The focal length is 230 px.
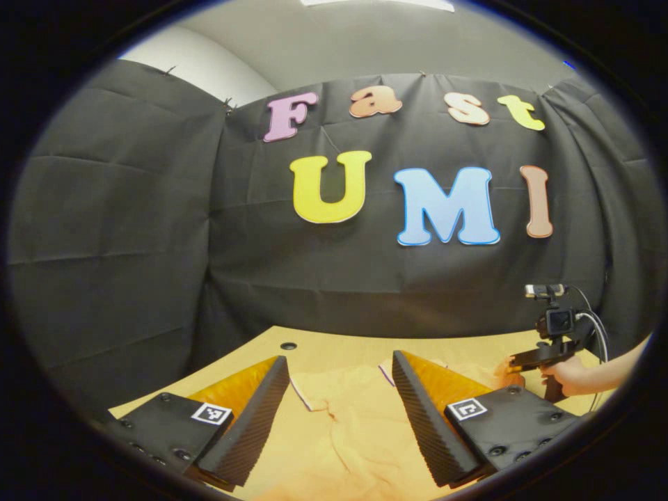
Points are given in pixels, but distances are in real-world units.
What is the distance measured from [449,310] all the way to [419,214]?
41.4cm

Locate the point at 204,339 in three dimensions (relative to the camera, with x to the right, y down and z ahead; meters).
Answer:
(-0.727, 0.554, 0.997)

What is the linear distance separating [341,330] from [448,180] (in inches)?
30.72

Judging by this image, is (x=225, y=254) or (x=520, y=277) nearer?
(x=520, y=277)

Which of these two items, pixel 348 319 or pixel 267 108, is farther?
pixel 267 108

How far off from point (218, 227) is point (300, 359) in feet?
2.86

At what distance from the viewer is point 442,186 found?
2.383 feet

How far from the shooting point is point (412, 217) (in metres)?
0.77

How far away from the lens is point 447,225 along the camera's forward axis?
0.72m

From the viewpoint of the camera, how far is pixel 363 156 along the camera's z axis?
0.83 metres

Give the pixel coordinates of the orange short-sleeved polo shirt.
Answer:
(344, 431)

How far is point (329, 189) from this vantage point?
2.978 feet

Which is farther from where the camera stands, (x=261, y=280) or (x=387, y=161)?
(x=261, y=280)

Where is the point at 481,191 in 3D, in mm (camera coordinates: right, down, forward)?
(534, -251, 658)

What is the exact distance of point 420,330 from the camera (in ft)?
2.42

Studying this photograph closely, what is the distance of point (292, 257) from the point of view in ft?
3.03

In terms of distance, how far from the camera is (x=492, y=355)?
0.48m

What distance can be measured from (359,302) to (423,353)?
0.33m
